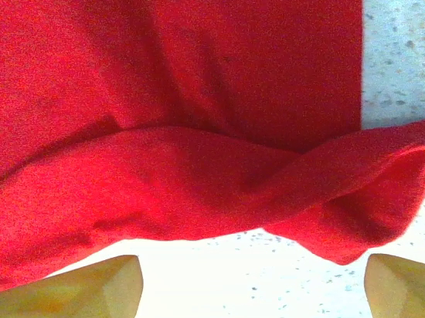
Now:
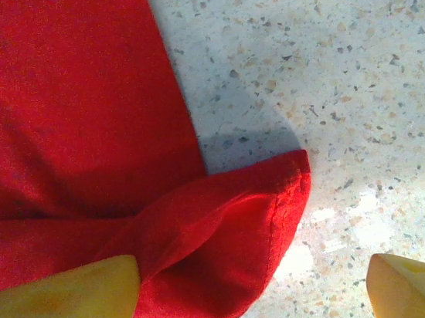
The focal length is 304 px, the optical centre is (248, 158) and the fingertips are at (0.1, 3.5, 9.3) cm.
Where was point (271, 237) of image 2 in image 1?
[423, 187]
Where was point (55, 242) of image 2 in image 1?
[232, 157]
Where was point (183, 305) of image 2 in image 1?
[338, 231]
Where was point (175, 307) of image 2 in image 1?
[331, 231]
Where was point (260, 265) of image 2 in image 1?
[407, 210]
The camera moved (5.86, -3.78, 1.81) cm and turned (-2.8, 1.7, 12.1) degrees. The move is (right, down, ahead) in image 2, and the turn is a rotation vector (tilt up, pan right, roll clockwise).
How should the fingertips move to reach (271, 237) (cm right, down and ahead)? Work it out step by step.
In image 1: (423, 187)
Lens distortion: small
Without the rotation = (423, 187) rotated by (2.8, -1.7, -12.1) degrees = (412, 136)
Shift in x = 412 − 271 = 141 px
Pixels from centre = 412 − 248 = 164 px
Depth = (focal length × move right − pixels from centre × move ahead) ÷ shift = (304 × 5.86 − 164 × 1.81) ÷ 141 = (1781.44 − 296.84) ÷ 141 = 1484.6 ÷ 141 = 10.5 cm
Right of the camera = (x − centre x) × depth ÷ focal length = (271 − 248) × 10.5 ÷ 304 = 0.8 cm
Down from the camera = (y − centre y) × depth ÷ focal length = (237 − 158) × 10.5 ÷ 304 = 2.7 cm
From the fingertips = (right, down, depth) − fingertips = (0.8, 2.7, 10.5) − (0.1, 3.5, 9.3) = (0.7, -0.8, 1.2) cm
If I closed now, would that point be between the fingertips? maybe
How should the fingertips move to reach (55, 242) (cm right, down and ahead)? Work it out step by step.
In image 1: (232, 157)
Lens distortion: small
Without the rotation = (232, 157) rotated by (2.8, -1.7, -12.1) degrees = (222, 147)
Shift in x = 222 − 55 = 167 px
Pixels from centre = 222 − 248 = -26 px
Depth = (focal length × move right − pixels from centre × move ahead) ÷ shift = (304 × 5.86 − (-26) × 1.81) ÷ 167 = (1781.44 − (-47.06)) ÷ 167 = 1828.5 ÷ 167 = 10.9 cm
Right of the camera = (x − centre x) × depth ÷ focal length = (55 − 248) × 10.9 ÷ 304 = -6.9 cm
Down from the camera = (y − centre y) × depth ÷ focal length = (242 − 158) × 10.9 ÷ 304 = 3.0 cm
From the fingertips = (right, down, depth) − fingertips = (-6.9, 3.0, 10.9) − (0.1, 3.5, 9.3) = (-7.0, -0.5, 1.6) cm
If I closed now, would that point be between the fingertips? no
